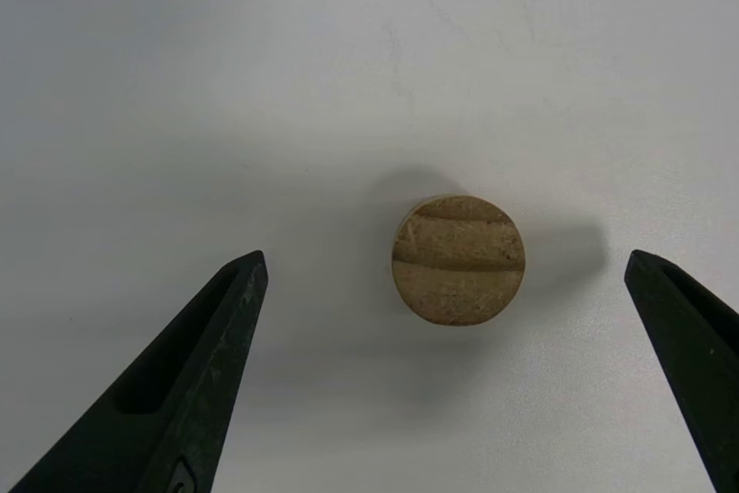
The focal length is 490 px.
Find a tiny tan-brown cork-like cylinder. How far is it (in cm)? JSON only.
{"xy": [457, 249], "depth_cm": 12.0}
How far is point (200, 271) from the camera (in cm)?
14.3
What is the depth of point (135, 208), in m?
0.140
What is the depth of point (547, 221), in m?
0.141
